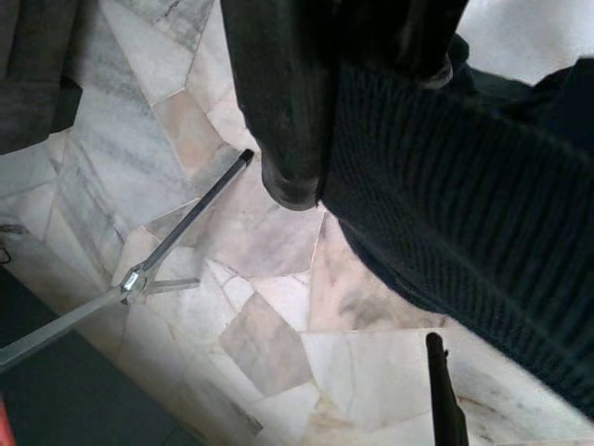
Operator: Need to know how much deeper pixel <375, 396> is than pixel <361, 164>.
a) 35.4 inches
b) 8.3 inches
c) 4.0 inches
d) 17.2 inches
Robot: a
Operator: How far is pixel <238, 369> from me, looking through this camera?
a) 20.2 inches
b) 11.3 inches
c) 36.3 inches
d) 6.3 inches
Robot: c
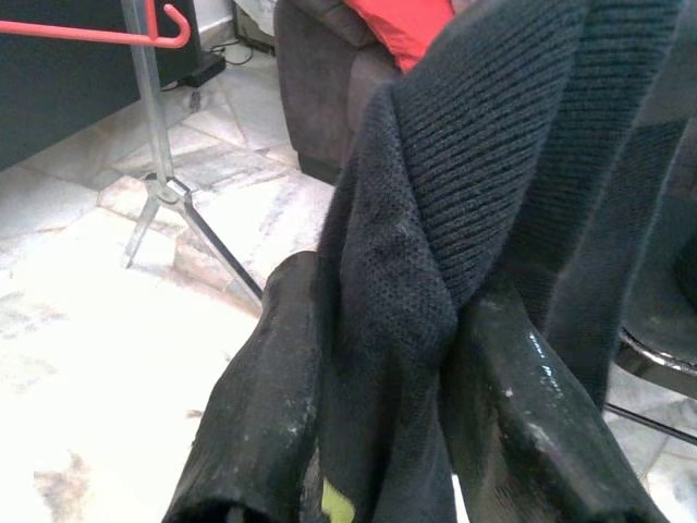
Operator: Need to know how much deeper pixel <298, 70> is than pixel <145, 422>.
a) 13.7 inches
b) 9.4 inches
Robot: b
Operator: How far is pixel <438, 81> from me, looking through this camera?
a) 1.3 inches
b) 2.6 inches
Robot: b
